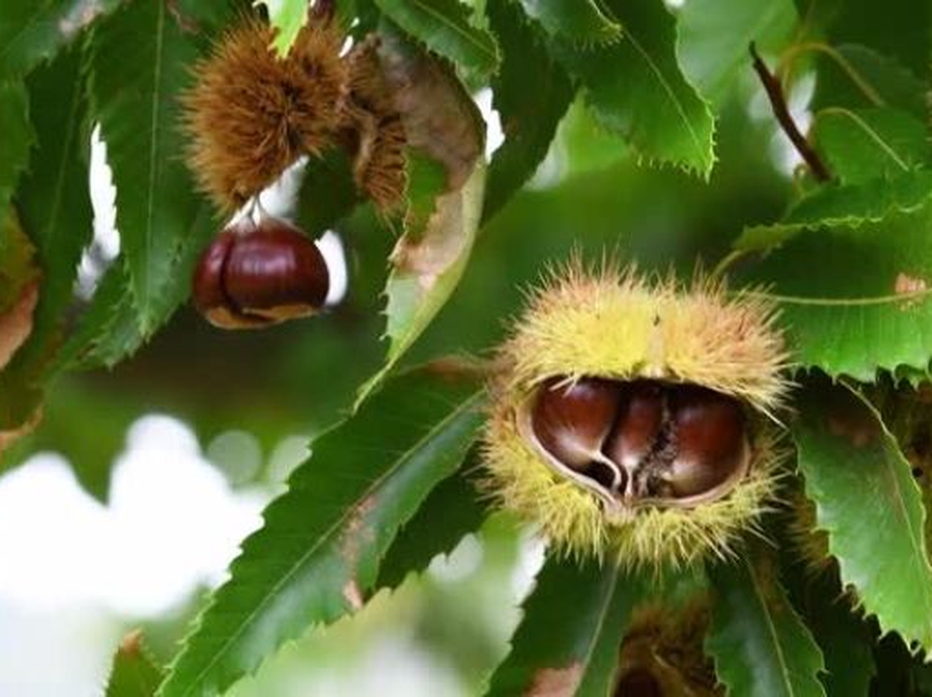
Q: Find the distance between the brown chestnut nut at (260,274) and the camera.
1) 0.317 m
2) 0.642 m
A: 2
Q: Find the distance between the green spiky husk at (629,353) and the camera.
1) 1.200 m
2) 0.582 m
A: 2
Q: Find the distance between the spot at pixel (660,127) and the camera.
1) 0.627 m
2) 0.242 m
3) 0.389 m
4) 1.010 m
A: 1
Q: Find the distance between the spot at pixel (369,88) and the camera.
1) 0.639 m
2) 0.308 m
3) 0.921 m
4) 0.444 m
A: 1
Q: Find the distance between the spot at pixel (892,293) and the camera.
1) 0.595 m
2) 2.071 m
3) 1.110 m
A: 1
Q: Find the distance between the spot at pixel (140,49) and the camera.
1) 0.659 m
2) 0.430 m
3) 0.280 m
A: 1
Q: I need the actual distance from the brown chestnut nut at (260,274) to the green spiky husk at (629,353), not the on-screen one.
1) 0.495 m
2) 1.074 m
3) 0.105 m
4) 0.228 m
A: 3
